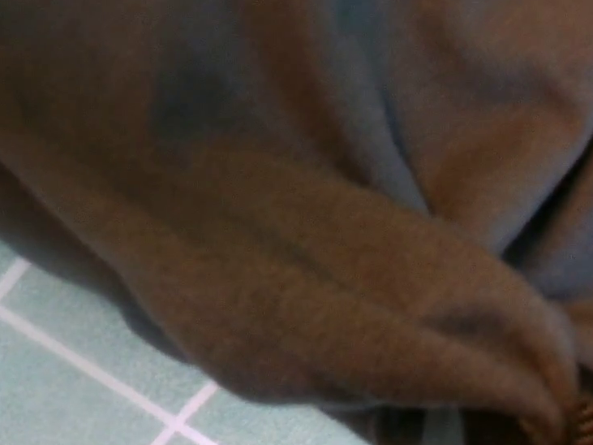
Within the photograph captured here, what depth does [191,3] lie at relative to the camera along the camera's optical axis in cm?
11.4

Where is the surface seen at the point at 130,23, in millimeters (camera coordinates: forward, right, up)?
(113, -26, 31)

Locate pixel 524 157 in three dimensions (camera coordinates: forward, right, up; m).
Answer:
(0.122, 0.036, 0.011)

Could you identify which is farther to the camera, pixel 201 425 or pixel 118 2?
pixel 201 425

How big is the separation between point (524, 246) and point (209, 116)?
59 mm

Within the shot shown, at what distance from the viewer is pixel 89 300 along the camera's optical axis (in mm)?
143

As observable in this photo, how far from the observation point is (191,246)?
11.4cm

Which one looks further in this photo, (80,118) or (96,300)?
(96,300)

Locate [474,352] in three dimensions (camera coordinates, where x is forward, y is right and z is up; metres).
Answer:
(0.101, 0.023, -0.017)

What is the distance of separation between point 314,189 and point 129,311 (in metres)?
0.048

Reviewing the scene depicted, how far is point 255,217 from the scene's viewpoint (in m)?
0.116

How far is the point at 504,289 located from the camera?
0.104 metres

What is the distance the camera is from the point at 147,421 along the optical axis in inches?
6.07

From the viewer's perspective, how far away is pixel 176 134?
4.65 inches

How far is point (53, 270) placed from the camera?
0.131 m

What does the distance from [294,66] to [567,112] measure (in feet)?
0.147

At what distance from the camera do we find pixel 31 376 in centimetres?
14.7

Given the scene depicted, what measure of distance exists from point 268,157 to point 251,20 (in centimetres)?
2.2

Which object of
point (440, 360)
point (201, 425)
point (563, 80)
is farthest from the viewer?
point (201, 425)

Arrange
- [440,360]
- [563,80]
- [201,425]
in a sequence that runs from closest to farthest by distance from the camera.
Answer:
1. [440,360]
2. [563,80]
3. [201,425]

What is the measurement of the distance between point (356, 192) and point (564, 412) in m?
0.042

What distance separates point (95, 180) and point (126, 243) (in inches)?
0.45
